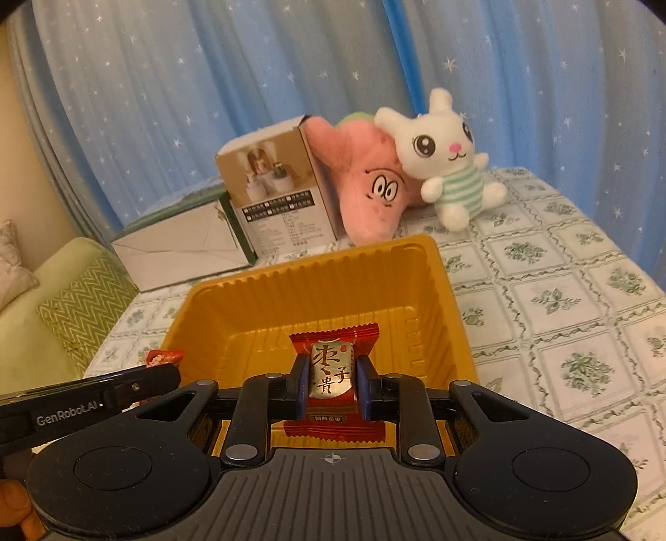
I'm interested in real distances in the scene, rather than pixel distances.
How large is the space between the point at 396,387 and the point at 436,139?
34.6cm

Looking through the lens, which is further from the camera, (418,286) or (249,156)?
(249,156)

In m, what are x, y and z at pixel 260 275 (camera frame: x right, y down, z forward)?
(-0.074, -0.013, 0.317)

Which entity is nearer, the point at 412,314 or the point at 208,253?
the point at 412,314

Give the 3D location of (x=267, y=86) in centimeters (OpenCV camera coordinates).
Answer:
(-14.7, -45.9, 59.1)

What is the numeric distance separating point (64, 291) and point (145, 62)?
87.9 centimetres

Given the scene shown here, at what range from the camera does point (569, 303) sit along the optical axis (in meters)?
0.244

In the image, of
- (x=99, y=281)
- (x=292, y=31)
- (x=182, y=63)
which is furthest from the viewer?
(x=99, y=281)

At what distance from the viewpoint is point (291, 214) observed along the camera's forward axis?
0.446 meters

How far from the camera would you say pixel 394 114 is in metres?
0.360

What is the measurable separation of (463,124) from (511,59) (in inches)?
11.32

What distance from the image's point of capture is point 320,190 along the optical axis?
42.4 cm

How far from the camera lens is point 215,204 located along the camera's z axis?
420 millimetres

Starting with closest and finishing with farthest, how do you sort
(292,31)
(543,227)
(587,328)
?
(587,328) → (543,227) → (292,31)

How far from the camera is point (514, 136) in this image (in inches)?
19.66

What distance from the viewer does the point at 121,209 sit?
104.2cm

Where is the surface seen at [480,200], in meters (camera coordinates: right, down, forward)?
(0.201, -0.119, 0.378)

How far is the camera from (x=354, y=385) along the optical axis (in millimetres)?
123

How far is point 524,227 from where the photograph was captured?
35.6 cm

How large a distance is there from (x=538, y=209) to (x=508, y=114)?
24.1cm

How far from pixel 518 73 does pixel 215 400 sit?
0.694 metres

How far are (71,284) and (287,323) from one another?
3.687ft

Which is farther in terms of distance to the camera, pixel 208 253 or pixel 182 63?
pixel 182 63
